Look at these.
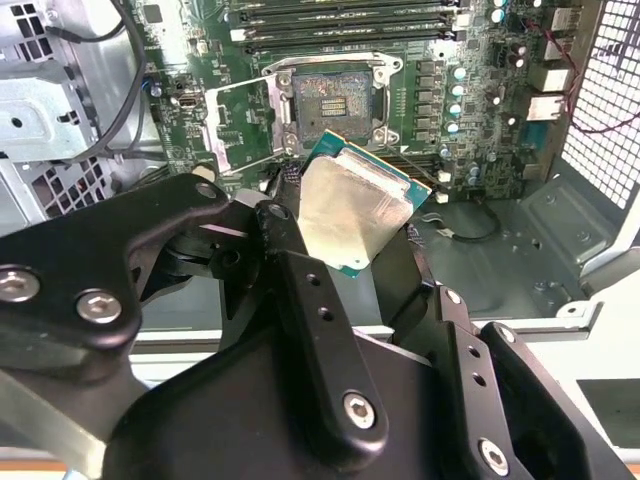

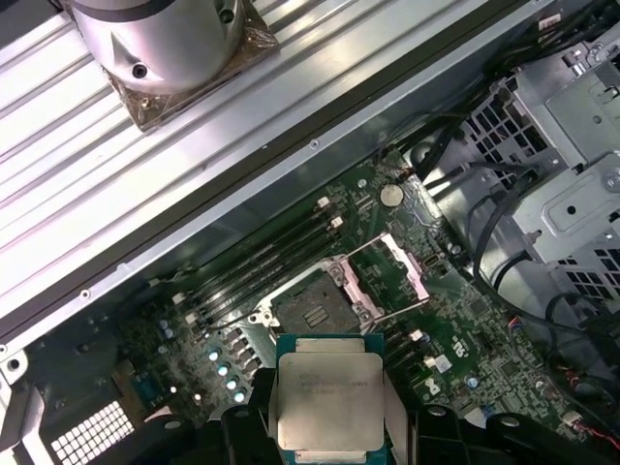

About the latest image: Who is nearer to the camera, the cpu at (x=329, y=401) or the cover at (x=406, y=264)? The cpu
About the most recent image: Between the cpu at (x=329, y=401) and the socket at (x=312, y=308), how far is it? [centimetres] 17.9cm
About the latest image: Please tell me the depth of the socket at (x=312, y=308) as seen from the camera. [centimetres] 33.3cm
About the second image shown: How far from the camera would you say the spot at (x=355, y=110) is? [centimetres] 19.5cm
